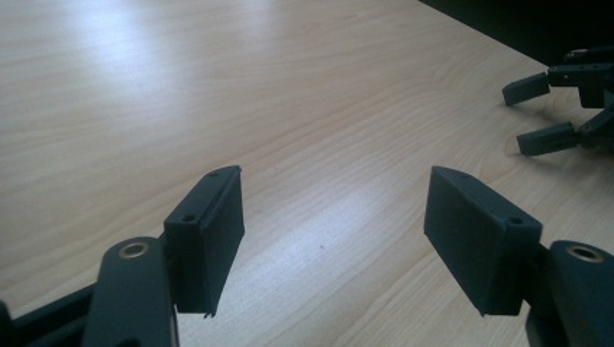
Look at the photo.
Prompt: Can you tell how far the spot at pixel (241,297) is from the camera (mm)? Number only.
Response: 175

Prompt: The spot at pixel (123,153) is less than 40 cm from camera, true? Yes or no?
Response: yes

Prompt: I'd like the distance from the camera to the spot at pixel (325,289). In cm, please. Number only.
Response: 18.3

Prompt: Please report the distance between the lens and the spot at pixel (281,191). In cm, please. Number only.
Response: 22.6

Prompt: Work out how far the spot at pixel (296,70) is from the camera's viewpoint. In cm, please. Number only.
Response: 33.4

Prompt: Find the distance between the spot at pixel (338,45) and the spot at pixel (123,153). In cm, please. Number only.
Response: 27.1

